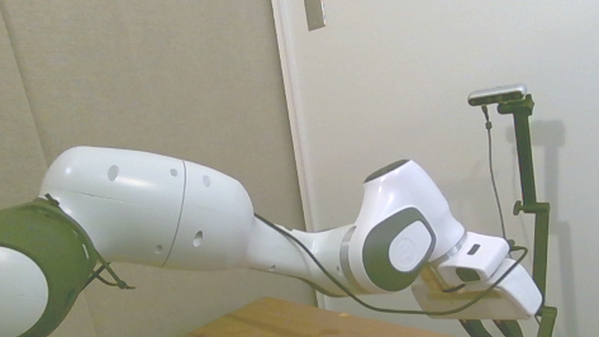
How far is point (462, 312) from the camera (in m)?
0.71
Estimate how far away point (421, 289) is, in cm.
73.9
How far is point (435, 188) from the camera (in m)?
0.63
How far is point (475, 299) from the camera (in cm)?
66.8
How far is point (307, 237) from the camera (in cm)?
65.5
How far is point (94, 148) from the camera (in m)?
0.43
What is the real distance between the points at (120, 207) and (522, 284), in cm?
46.1
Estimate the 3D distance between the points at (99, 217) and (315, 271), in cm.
29.8
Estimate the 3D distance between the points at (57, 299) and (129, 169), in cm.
12.8
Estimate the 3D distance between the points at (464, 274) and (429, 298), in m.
0.12
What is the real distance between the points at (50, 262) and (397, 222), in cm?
35.4
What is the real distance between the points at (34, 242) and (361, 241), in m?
0.33
